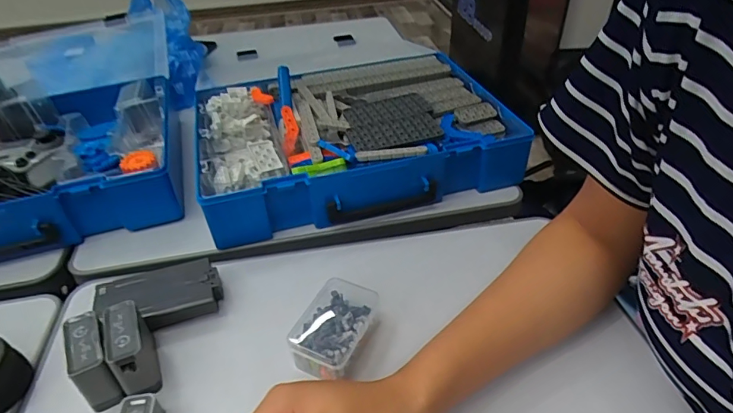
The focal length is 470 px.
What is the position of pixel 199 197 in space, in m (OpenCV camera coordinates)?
(-0.156, -0.008, 0.439)

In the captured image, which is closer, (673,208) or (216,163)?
(673,208)

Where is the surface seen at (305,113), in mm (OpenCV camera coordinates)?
(-74, -112, 567)

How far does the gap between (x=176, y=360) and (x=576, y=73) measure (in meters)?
0.373

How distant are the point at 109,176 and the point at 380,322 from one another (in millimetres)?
306

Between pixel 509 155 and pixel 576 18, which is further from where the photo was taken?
pixel 576 18

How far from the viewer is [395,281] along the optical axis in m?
0.443

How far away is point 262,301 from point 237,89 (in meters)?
0.307

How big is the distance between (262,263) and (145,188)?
145 mm

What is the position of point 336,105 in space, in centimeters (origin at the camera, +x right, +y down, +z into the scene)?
(-3.8, -12.7, 59.0)

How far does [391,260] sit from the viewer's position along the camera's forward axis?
465mm

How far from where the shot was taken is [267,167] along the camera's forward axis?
18.87 inches

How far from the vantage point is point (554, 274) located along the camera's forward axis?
35.8cm

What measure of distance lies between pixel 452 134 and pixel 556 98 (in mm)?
185

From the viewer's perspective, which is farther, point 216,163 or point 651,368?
point 216,163

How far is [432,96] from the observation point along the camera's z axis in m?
0.589

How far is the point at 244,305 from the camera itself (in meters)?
0.424

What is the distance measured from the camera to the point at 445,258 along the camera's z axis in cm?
47.1

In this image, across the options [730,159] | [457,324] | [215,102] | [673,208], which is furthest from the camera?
[215,102]

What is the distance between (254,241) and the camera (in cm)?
49.7

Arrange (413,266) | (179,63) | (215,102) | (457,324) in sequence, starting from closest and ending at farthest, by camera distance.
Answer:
(457,324), (413,266), (215,102), (179,63)

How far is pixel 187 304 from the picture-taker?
0.402 m

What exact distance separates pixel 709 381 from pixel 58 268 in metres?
0.543
